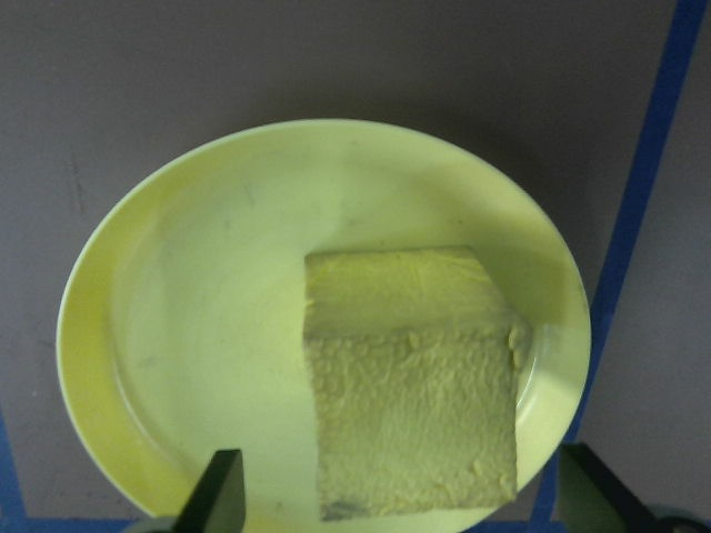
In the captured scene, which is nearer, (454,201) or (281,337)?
(454,201)

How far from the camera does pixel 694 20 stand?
161mm

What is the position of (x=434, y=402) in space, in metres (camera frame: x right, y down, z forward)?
(0.019, 0.036, 0.134)

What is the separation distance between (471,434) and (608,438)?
4.84 inches

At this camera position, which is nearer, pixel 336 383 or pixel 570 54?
pixel 336 383

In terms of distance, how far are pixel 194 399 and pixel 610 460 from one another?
0.604ft

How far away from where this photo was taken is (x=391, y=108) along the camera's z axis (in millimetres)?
164

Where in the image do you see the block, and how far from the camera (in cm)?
(411, 411), 13.4 cm

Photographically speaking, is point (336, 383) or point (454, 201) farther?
point (454, 201)

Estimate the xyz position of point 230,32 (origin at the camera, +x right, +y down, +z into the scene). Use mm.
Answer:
(-38, -69, 152)

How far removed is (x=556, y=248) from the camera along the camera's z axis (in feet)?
0.544

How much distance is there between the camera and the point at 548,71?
0.163 m

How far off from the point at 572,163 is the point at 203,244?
129mm

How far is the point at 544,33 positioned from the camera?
0.159 meters

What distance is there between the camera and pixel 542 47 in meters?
0.160

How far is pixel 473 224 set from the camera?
17.5 cm

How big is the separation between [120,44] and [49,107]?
3.0cm

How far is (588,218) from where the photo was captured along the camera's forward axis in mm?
184
